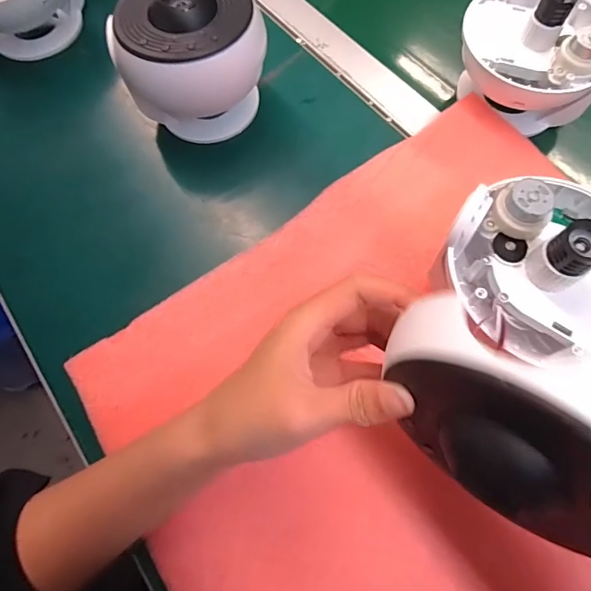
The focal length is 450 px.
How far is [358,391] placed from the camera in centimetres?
21.2

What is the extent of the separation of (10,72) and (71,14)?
8.8 cm

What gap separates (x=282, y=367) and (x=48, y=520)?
5.67 inches

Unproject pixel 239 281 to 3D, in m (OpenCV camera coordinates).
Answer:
(-0.041, -0.014, 0.348)

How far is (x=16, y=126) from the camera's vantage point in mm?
400

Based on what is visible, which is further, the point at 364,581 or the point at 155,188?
the point at 155,188

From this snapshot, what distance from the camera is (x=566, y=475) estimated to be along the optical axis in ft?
0.54

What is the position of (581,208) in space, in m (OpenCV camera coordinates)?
(0.187, -0.058, 0.281)

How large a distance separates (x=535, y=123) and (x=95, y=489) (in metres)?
0.43

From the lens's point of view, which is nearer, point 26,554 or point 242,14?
point 26,554

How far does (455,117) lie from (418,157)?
54 millimetres

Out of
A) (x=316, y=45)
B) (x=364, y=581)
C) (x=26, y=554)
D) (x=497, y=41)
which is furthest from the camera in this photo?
(x=316, y=45)

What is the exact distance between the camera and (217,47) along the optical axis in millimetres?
294

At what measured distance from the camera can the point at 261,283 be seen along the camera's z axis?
13.72 inches

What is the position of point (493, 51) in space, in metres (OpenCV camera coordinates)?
(0.160, -0.196, 0.327)

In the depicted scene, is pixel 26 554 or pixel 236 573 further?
pixel 236 573

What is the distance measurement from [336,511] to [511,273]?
17.4 centimetres

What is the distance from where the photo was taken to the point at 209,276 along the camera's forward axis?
13.71 inches

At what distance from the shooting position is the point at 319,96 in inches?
16.03

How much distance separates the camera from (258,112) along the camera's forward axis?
1.322ft

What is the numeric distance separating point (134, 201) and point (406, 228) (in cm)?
23.6

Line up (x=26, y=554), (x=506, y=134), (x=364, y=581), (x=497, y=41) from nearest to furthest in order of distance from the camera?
(x=26, y=554)
(x=364, y=581)
(x=497, y=41)
(x=506, y=134)

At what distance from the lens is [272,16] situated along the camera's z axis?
0.43 m
